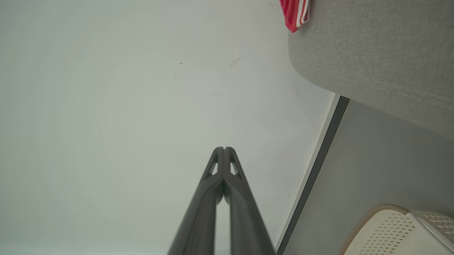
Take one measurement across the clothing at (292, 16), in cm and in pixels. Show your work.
Actual size ≈ 3.7 cm
Edges: (284, 16), (308, 16)
Size in pixels = 308 - 284 = 24 px
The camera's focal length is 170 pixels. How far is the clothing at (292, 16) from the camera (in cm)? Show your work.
Depth = focal length × actual size / size in pixels = 170 × 3.7 / 24 = 26.2 cm
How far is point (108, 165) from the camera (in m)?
0.681
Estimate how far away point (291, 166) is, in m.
0.737
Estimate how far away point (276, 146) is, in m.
0.687
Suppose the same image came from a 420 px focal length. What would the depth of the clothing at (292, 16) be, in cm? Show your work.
Depth = focal length × actual size / size in pixels = 420 × 3.7 / 24 = 64.8 cm
